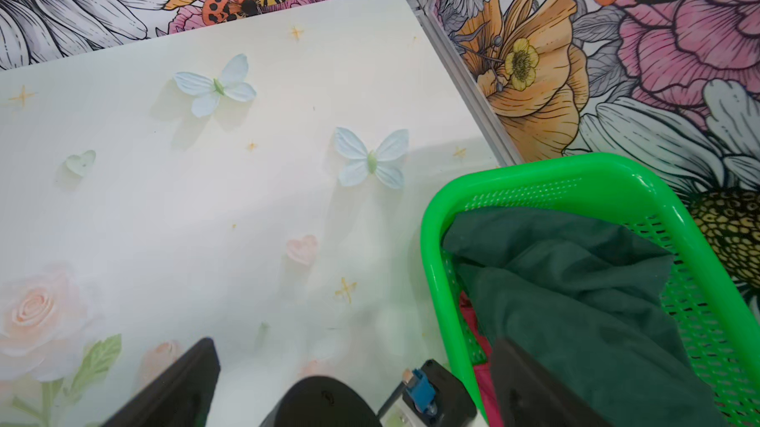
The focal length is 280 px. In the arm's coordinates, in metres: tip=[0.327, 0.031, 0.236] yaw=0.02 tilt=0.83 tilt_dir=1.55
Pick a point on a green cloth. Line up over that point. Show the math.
Green cloth: pixel (564, 279)
Where the gripper would land: (345, 315)
Offset right in the picture ≈ 0.193 m
Offset up in the picture ≈ 0.033 m
Picture right, in the arm's axes = (cos(yaw), sin(yaw)) = (cos(0.02), sin(0.02)) = (1.000, 0.020)
Picture up, in the arm's axes = (-sin(yaw), cos(yaw)) = (-0.020, 1.000)
Move = offset right × picture right + offset up × picture up = 0.193 × (1.000, 0.020) + 0.033 × (-0.020, 1.000) = (0.192, 0.037) m
Goal = tip + move = (0.327, 0.031) + (0.192, 0.037) = (0.519, 0.068) m
Distance to move = √(0.192² + 0.037²) = 0.196 m
Lined up already (within 0.02 m)? 0.196 ≥ 0.02, so no
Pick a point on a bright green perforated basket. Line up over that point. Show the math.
Bright green perforated basket: pixel (601, 186)
Where the gripper would land: (345, 315)
Offset right in the picture ≈ 0.269 m
Offset up in the picture ≈ 0.123 m
Picture right, in the arm's axes = (cos(yaw), sin(yaw)) = (cos(0.02), sin(0.02)) = (1.000, 0.020)
Picture up, in the arm's axes = (-sin(yaw), cos(yaw)) = (-0.020, 1.000)
Move = offset right × picture right + offset up × picture up = 0.269 × (1.000, 0.020) + 0.123 × (-0.020, 1.000) = (0.267, 0.128) m
Goal = tip + move = (0.327, 0.031) + (0.267, 0.128) = (0.594, 0.159) m
Distance to move = √(0.267² + 0.128²) = 0.296 m
Lined up already (within 0.02 m)? 0.296 ≥ 0.02, so no
